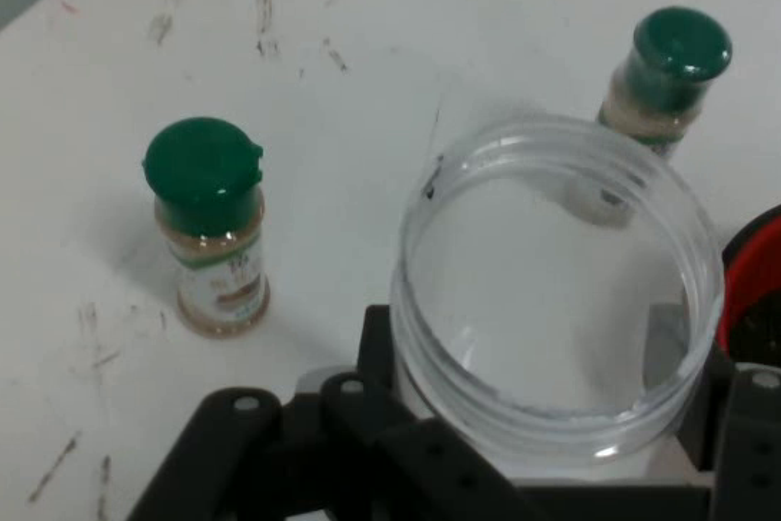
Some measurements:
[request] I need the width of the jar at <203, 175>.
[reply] Approximately 3.3 cm
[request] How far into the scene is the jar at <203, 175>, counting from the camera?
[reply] Approximately 27.8 cm
